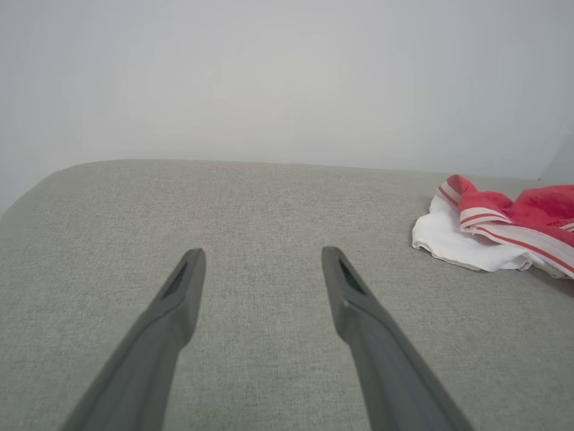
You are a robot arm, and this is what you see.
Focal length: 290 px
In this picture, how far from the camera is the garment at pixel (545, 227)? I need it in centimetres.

28.2

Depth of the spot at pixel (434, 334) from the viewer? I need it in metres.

0.209

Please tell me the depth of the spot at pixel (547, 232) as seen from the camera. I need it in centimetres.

27.7

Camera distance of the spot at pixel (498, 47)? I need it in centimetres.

49.1

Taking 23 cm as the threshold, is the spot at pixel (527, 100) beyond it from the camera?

Yes

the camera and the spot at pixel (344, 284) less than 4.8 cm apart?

No

